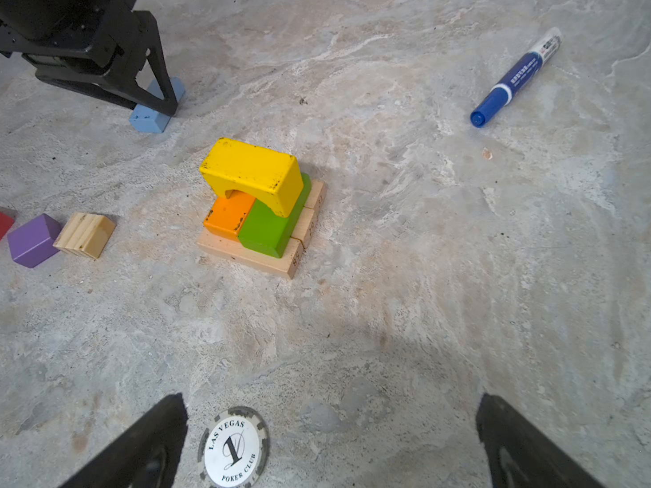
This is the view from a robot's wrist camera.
> Suppose the striped natural cube at (86, 234) gets bumped rightward in the photo. Does that move it toward the centre?
yes
> Counting pixel columns from the left edge, does the striped natural cube at (86, 234) come after the middle column?
no
> Looking through the wrist camera, on which side of the gripper would you find the purple cube at (34, 240): right or left?
left
> Suppose the image is rotated so its left edge becomes the top edge. Would the blue block at (149, 116) be below or above the purple cube at (34, 240)?
below
> Would tapping the blue block at (149, 116) from the right move it closer to the middle of the image?
no
